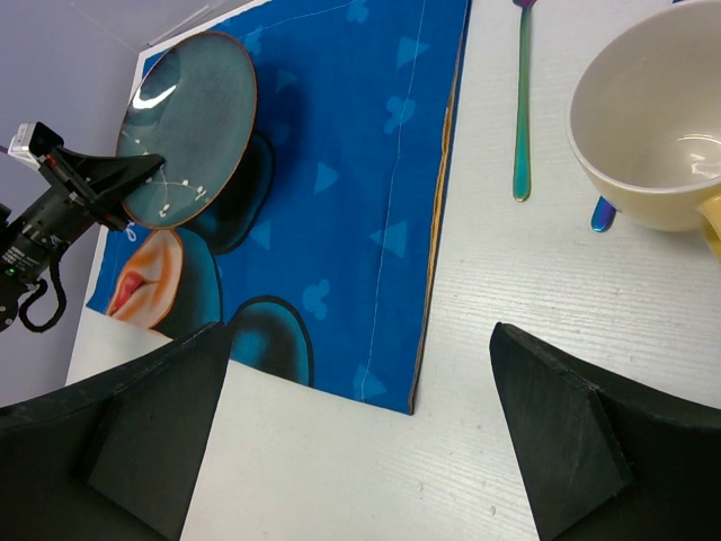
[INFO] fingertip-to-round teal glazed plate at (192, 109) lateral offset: 18.1 cm to the left.
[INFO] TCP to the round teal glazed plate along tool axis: 35.9 cm.
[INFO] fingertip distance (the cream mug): 19.0 cm.
